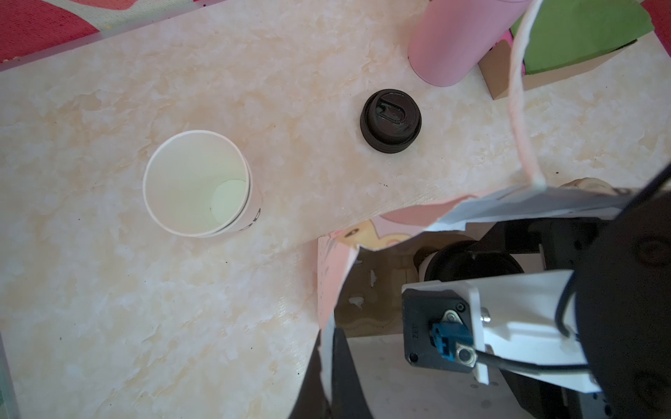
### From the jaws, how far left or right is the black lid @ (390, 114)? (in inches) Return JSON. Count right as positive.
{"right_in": 3.4}

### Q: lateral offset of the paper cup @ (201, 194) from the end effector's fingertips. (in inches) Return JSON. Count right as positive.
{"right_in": -6.0}

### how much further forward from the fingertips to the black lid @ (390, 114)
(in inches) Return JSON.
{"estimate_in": 11.6}

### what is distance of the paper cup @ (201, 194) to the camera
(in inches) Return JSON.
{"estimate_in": 11.0}

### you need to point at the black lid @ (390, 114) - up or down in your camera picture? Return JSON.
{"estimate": "up"}

